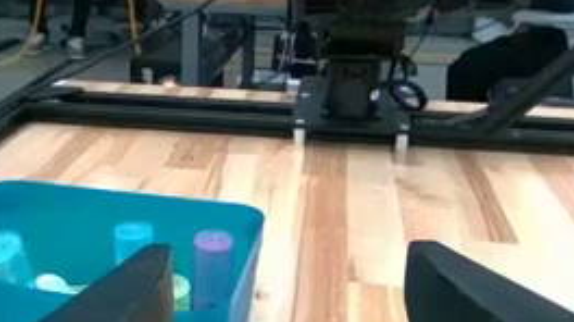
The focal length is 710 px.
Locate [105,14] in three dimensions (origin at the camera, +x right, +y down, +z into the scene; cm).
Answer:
(-110.4, -88.9, 418.7)

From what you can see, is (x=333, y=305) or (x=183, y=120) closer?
(x=333, y=305)

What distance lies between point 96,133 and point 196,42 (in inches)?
64.12

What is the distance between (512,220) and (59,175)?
39.6 cm

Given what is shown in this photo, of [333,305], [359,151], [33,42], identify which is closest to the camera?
[333,305]

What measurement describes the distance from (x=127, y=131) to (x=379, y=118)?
0.273 m

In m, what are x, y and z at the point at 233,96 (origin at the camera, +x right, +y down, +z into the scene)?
(-0.070, -0.083, 0.905)

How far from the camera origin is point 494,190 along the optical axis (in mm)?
655

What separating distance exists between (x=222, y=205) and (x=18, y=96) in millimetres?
472

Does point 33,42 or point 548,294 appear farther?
point 33,42

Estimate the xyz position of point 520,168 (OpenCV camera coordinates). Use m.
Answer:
(0.227, 0.007, 0.709)

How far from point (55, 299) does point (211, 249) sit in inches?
3.53

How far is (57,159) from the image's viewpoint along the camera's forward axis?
67.0 centimetres

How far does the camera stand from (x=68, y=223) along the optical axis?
17.73 inches

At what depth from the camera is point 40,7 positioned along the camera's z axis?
4186 millimetres

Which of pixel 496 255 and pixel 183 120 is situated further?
pixel 183 120

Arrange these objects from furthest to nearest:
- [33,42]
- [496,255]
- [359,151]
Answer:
[33,42] → [359,151] → [496,255]

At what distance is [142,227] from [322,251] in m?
0.167

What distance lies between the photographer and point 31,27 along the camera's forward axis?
171.05 inches

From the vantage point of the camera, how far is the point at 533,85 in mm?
760

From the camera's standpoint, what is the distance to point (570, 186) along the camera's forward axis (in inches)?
26.40

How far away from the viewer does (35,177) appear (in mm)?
625

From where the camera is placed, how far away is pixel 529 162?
0.732 meters
